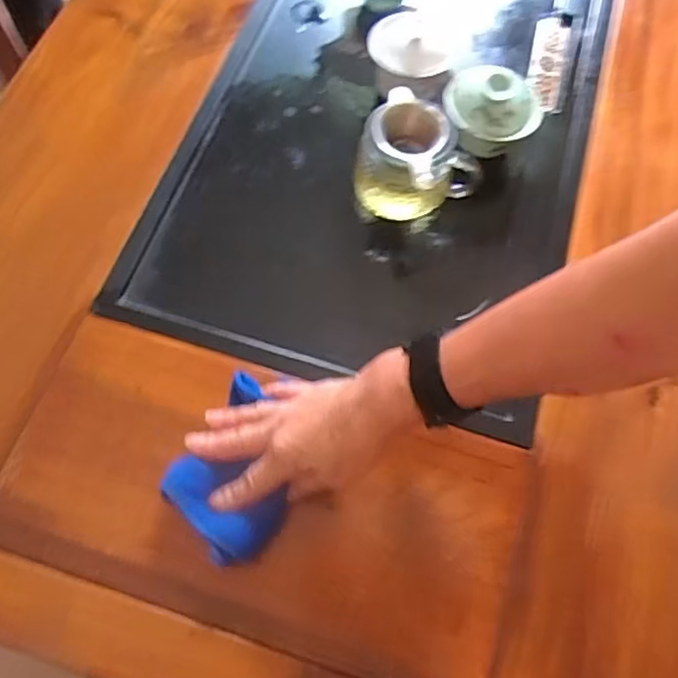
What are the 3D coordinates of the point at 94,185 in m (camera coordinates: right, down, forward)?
(-0.246, -0.155, 0.612)

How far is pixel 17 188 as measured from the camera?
1.991 feet

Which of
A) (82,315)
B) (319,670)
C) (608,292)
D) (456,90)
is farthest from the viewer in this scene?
(456,90)

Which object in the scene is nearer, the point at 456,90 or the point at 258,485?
the point at 258,485

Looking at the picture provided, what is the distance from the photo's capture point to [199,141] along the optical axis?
605mm

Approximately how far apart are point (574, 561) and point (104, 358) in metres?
0.412

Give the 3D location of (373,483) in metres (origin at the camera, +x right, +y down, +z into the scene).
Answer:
(0.027, 0.113, 0.473)

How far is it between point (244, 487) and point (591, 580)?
0.269 m

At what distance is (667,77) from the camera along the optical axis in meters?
0.664

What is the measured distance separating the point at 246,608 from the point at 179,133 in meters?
0.454

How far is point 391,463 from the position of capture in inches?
18.87

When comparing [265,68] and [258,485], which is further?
[265,68]

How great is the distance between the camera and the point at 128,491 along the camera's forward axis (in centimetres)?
47.5

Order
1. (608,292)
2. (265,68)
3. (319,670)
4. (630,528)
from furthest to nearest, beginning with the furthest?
(265,68)
(630,528)
(319,670)
(608,292)

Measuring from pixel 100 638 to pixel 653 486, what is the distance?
0.436 meters

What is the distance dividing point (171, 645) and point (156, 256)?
0.325m

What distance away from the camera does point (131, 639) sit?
1.406 ft

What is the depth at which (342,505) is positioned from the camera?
46.9cm

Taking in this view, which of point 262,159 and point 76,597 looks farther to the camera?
point 262,159

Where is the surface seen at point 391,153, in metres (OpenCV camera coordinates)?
(0.046, -0.161, 0.528)

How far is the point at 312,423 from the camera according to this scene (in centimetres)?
41.6

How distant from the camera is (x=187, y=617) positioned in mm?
437

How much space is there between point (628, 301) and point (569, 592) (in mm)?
264
